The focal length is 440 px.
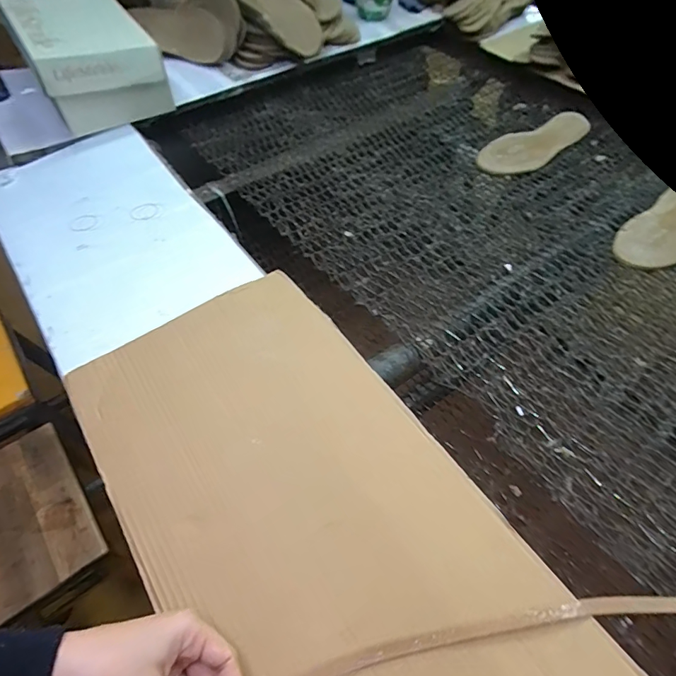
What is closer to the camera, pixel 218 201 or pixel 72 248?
pixel 72 248

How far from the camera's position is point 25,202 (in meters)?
0.661

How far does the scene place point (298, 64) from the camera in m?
0.898

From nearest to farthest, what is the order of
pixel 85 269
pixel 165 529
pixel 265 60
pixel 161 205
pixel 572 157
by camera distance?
pixel 165 529, pixel 85 269, pixel 161 205, pixel 572 157, pixel 265 60

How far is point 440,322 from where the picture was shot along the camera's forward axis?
561 mm

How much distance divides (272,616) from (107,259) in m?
0.492

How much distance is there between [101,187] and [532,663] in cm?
80.3

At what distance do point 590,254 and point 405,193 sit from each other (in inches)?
11.80

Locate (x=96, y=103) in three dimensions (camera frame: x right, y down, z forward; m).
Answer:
(-0.392, -0.381, 0.708)

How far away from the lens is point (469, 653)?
34.8 centimetres

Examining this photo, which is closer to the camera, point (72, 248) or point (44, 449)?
point (72, 248)

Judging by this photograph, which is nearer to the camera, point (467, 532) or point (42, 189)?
point (467, 532)

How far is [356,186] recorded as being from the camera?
75.5cm

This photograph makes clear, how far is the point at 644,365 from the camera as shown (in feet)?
1.746

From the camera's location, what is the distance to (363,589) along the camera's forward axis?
410 millimetres

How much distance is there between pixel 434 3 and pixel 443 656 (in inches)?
49.63

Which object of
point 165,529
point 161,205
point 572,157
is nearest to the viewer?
point 165,529

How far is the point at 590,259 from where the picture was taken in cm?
62.6

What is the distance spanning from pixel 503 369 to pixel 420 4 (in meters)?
0.981

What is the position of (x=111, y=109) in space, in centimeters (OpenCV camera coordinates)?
(-37.5, -37.8, 72.0)

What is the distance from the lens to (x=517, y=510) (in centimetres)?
60.3

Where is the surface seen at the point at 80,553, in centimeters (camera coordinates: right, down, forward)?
(-37.8, 31.7, 64.1)

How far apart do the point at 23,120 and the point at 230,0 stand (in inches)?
17.33
